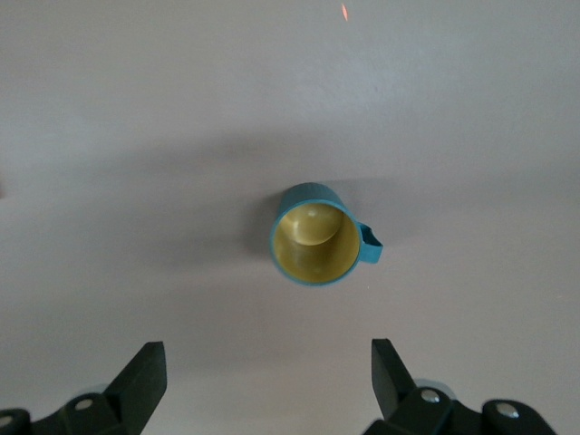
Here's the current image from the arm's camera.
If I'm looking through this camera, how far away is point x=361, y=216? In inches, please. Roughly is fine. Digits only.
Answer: 15
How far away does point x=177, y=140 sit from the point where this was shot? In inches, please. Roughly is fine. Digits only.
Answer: 15
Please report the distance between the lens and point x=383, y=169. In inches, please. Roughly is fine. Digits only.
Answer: 15
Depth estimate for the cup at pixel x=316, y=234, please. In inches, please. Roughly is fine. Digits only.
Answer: 16
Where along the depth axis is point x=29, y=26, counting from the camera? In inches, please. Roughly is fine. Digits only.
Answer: 13
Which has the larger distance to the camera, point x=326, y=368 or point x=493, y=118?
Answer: point x=326, y=368
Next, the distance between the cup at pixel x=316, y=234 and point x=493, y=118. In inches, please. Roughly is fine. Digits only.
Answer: 9
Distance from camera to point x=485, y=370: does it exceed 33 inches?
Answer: No
